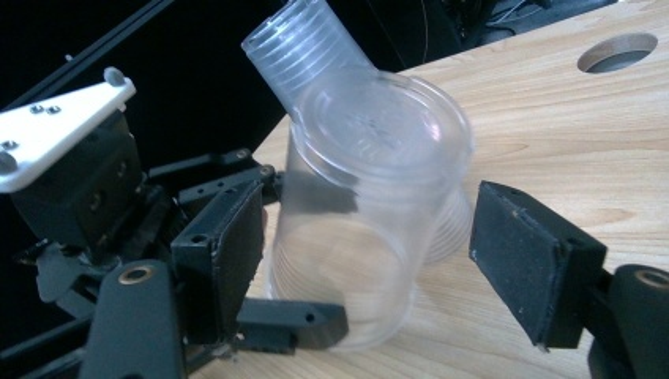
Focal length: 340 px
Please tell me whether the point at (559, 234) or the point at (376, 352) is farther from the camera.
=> The point at (376, 352) is further.
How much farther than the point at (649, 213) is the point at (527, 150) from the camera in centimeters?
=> The gap is 8.1 cm.
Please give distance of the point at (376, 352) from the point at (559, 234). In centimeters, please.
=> ~18.1 cm
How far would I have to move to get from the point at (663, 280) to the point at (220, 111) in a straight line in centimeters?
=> Best guess: 111.3 cm.
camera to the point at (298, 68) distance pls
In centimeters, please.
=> It's roughly 17.0 cm from the lens.
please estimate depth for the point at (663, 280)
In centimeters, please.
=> Approximately 6.3 cm.
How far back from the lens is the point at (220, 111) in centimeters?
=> Roughly 106.3 cm.
